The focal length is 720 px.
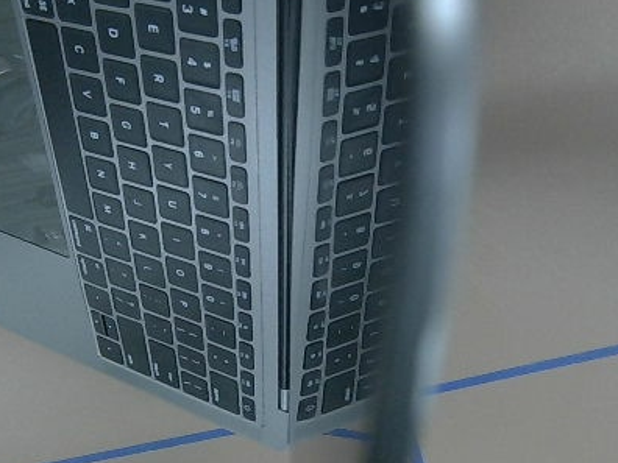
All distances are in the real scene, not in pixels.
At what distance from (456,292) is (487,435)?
0.501ft

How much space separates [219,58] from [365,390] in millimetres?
207

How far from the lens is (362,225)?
320 millimetres

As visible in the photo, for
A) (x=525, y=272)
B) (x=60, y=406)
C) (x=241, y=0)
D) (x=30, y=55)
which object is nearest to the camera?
(x=241, y=0)

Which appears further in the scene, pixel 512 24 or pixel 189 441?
pixel 189 441

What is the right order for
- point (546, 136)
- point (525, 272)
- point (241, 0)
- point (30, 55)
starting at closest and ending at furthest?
point (241, 0) → point (30, 55) → point (546, 136) → point (525, 272)

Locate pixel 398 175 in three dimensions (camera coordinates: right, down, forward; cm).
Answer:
(3.9, -2.5, 32.3)

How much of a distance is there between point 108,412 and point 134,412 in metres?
0.021

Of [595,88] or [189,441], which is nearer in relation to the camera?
[595,88]

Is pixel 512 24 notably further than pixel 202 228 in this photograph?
Yes

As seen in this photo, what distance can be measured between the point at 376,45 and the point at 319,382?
0.539 ft

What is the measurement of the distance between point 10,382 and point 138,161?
0.319 m

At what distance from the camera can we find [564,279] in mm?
500

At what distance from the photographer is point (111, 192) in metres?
0.325

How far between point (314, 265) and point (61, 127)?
0.130 meters

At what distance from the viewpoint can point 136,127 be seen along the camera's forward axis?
0.297 m

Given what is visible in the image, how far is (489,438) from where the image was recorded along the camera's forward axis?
585 millimetres

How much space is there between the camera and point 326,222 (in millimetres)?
304

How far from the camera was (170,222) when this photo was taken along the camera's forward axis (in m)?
0.317

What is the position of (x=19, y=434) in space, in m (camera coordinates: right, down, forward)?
(-0.237, 0.166, 0.573)

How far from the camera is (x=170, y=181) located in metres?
0.304

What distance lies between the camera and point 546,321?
52.0 cm

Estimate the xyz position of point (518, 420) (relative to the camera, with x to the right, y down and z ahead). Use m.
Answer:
(0.164, 0.148, 0.575)
